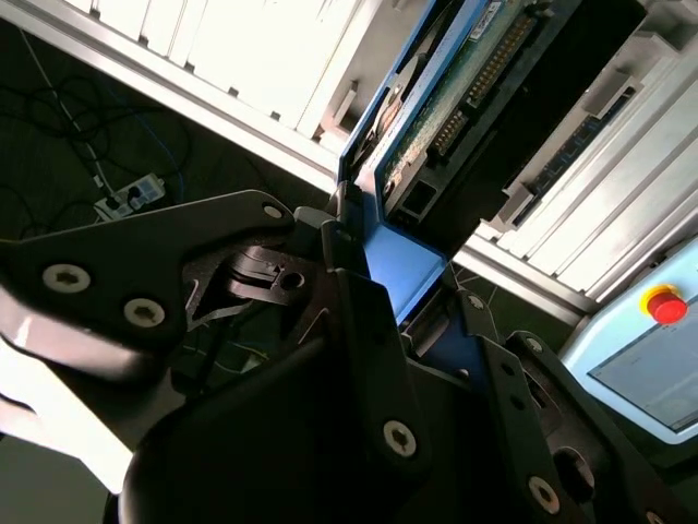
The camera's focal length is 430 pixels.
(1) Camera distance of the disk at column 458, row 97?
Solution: 4.7 inches
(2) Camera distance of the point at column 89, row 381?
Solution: 2.6 inches
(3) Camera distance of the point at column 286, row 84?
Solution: 14.0 inches
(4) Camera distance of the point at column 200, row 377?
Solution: 55.9 inches
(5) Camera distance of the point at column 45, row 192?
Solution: 50.4 inches
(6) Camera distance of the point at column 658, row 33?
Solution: 11.9 inches
